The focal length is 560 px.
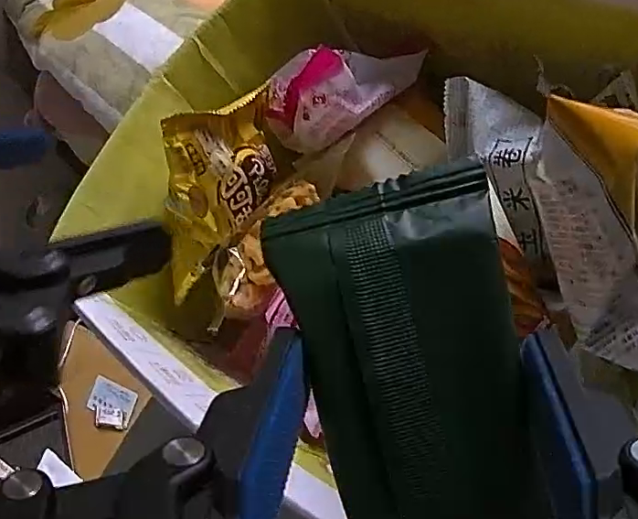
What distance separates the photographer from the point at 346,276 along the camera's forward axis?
0.121m

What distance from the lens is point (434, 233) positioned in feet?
0.381

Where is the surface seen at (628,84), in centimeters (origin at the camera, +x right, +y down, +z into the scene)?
(15.0, -8.5, 23.6)

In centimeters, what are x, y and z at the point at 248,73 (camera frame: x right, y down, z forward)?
(-4.7, -11.6, 34.3)

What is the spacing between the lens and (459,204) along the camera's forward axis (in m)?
0.115

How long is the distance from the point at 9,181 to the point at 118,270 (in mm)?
1132

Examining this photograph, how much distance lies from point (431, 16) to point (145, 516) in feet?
0.982

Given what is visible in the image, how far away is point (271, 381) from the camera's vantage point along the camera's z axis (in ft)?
0.345

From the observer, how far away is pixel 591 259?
0.164m

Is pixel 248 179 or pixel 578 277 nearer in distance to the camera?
pixel 578 277

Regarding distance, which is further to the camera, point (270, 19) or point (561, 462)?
point (270, 19)

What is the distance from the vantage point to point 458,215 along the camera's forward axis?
115 millimetres

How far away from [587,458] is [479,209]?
0.057 meters

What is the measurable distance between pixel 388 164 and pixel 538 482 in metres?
0.215

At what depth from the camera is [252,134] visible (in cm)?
29.8

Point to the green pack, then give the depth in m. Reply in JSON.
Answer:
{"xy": [411, 356], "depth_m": 0.117}

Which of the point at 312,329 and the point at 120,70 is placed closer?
the point at 312,329

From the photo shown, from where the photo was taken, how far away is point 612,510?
67 millimetres
